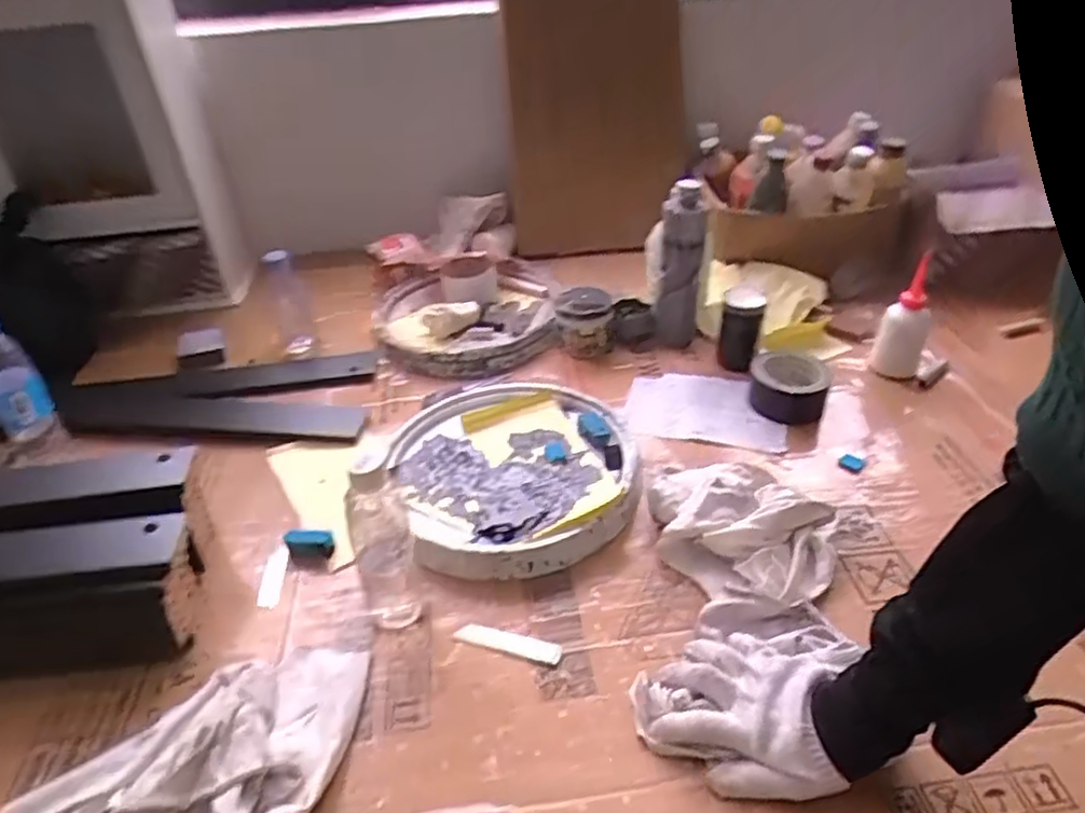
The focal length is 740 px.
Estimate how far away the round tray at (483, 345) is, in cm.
114.2
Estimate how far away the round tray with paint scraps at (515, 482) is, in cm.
85.5
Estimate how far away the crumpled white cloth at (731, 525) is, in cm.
74.0
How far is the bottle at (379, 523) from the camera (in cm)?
66.4
